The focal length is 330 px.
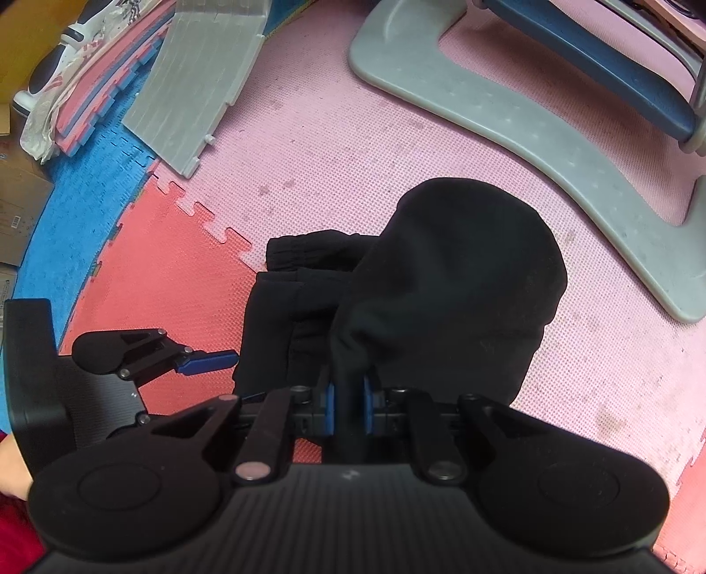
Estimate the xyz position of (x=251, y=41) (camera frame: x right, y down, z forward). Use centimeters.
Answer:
(-13.9, -34.9, 32.1)

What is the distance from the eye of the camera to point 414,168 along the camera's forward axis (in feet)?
1.203

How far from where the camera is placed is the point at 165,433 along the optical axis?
67mm

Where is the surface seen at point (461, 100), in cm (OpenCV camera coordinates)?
(13.8, -25.8, 35.0)

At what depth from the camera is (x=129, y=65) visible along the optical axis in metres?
0.426

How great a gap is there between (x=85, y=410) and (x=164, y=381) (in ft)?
0.835

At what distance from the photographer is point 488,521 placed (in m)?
0.043

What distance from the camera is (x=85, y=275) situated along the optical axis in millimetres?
427

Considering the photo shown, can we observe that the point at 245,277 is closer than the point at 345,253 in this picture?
No

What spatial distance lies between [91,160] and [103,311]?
34.6 centimetres

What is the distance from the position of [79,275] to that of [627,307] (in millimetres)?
843

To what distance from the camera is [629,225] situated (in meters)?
0.298

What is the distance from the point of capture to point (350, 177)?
378 millimetres

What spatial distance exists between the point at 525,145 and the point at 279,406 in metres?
0.404

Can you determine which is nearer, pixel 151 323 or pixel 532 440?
pixel 532 440

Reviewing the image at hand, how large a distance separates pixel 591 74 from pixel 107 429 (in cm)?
58.7

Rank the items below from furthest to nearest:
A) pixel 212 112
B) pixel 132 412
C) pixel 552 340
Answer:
1. pixel 212 112
2. pixel 552 340
3. pixel 132 412

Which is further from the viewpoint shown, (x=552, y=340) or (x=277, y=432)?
(x=552, y=340)

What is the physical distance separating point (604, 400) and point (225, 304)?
465 millimetres

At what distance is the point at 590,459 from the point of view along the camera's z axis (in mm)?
52

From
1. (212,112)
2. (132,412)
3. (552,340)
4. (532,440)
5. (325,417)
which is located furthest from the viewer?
(212,112)

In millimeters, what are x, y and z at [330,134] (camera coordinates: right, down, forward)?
(-32, -216, 388)

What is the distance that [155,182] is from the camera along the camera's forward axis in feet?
1.372
